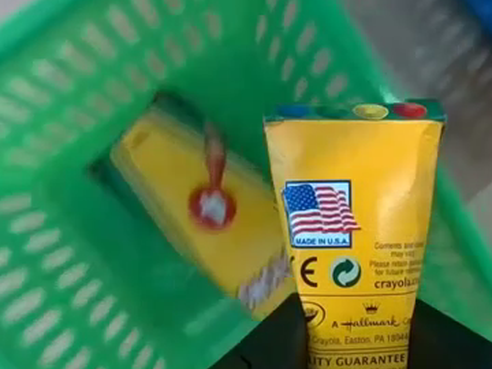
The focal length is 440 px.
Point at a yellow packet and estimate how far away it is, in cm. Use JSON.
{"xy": [216, 220], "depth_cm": 14.7}
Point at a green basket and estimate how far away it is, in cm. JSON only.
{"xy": [94, 321], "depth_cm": 14.8}
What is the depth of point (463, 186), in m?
0.166
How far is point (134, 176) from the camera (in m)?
0.145
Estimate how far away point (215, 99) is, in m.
0.146
